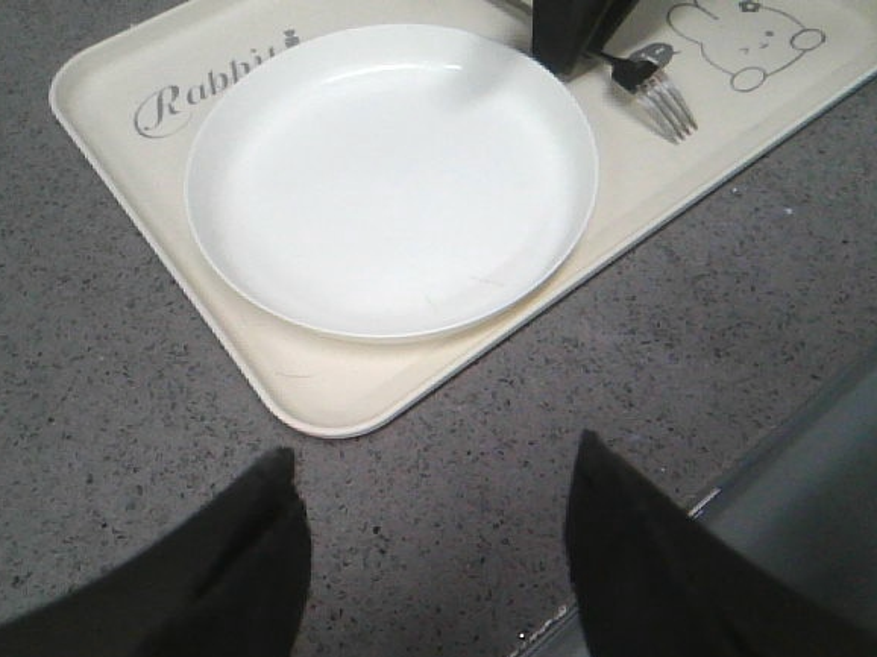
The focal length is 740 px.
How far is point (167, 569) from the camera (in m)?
0.080
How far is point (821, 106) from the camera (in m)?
0.360
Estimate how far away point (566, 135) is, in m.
0.348
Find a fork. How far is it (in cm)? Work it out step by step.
Location: (641, 76)
Edge pixels: (634, 97), (662, 72)
Apparent size = √((662 − 634)² + (97 − 72)²) = 38 px
Physical size ≈ 1.9 cm
Distance from the camera = focal length × physical size ÷ apparent size = 740 × 1.9 ÷ 38 = 37.0 cm
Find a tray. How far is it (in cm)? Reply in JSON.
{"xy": [131, 99], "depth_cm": 38.6}
